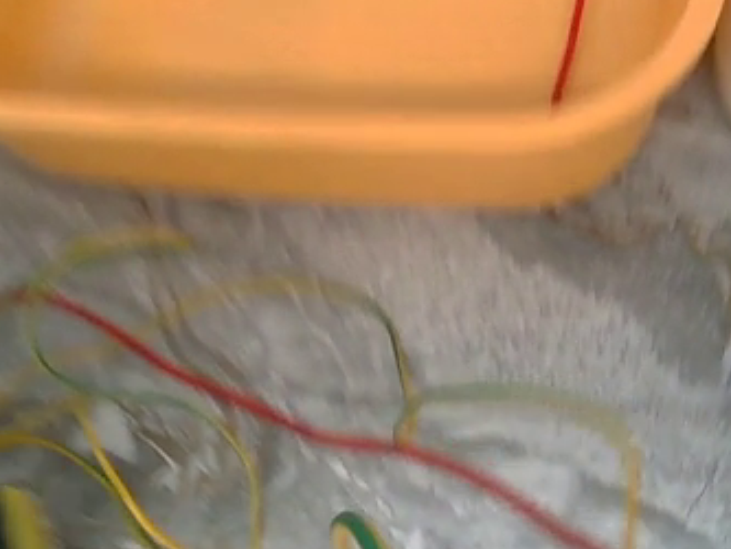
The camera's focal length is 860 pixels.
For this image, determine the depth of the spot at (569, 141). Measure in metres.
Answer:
Approximately 0.20 metres.
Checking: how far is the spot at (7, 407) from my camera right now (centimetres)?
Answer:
Approximately 28 centimetres.
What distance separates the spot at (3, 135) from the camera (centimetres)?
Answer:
Approximately 25 centimetres.
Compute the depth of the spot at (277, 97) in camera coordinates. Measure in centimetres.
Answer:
Approximately 30 centimetres.
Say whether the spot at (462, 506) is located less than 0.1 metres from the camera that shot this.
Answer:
No.
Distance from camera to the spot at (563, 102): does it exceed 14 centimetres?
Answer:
Yes.
